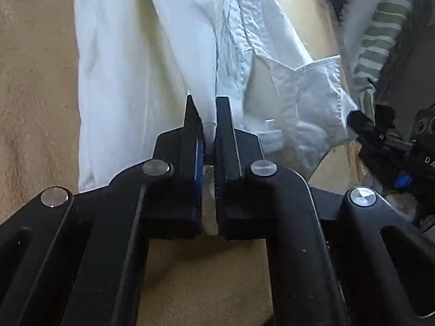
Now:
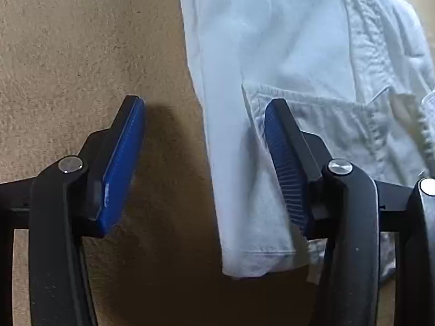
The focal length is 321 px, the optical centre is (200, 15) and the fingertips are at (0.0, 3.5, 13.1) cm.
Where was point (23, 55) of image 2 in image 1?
out of view
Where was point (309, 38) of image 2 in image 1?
[188, 10]
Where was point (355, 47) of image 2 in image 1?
[227, 27]
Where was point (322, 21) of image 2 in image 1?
out of view
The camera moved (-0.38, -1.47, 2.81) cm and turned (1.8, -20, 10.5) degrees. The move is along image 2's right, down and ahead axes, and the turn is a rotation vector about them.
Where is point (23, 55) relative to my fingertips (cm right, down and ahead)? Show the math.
In image 1: out of view, so can't triangulate
Depth by eye ≈ 11.7 cm
Right of the camera ≈ -7.3 cm
Down from the camera ≈ 1.7 cm
From the fingertips = (right, down, depth) − fingertips = (-7.3, 1.7, 11.7) − (0.0, 3.5, 13.1) = (-7.3, -1.8, -1.4) cm
Between the fingers? no
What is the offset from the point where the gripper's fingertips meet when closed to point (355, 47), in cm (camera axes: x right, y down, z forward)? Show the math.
In image 1: (227, 27)
Lens distortion: too large to triangulate
Depth by eye ≈ 17.8 cm
Right of the camera ≈ 9.4 cm
Down from the camera ≈ 2.0 cm
From the fingertips = (right, down, depth) − fingertips = (9.4, 2.0, 17.8) − (0.0, 3.5, 13.1) = (9.4, -1.5, 4.7) cm
Between the fingers? no
